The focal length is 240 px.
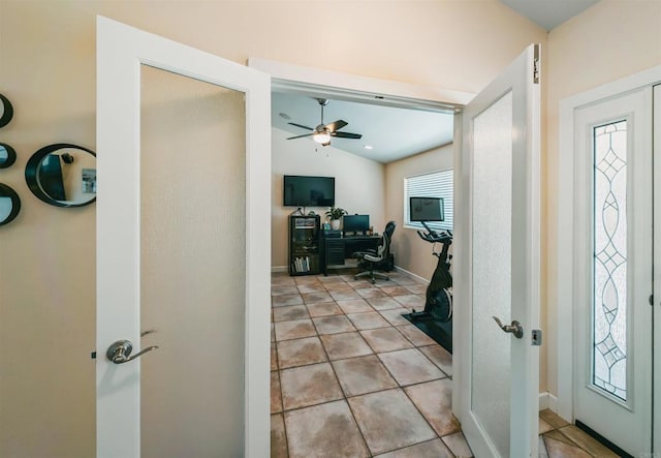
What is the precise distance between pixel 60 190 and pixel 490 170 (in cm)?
194

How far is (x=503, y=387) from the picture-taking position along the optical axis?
118cm

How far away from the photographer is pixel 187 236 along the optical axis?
1.09 meters

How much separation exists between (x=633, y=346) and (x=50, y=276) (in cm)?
284

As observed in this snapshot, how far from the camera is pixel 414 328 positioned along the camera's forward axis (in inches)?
114

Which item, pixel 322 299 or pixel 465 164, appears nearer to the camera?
pixel 465 164

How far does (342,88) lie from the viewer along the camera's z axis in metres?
1.25

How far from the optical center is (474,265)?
1406 millimetres

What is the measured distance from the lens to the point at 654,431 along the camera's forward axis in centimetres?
125

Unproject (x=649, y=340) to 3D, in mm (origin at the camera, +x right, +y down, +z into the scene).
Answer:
(1673, 586, 1272)

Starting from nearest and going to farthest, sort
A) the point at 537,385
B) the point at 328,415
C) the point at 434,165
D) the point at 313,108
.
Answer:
the point at 537,385
the point at 328,415
the point at 313,108
the point at 434,165

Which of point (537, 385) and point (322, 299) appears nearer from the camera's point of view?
point (537, 385)

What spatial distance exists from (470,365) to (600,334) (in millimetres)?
829

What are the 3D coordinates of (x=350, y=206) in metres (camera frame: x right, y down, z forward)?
(0.48, -0.54, 5.79)

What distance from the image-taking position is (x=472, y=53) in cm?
147

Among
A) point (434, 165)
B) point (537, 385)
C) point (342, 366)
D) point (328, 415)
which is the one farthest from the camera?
point (434, 165)

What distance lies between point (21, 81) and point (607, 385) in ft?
10.6

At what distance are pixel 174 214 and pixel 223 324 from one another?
1.84 feet

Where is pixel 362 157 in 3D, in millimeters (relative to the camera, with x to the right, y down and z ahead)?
(752, -1701, 5785)

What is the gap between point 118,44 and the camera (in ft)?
2.56

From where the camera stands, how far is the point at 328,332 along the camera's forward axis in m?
2.77

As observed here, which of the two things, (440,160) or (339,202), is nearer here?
(440,160)

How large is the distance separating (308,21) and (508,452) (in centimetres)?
227
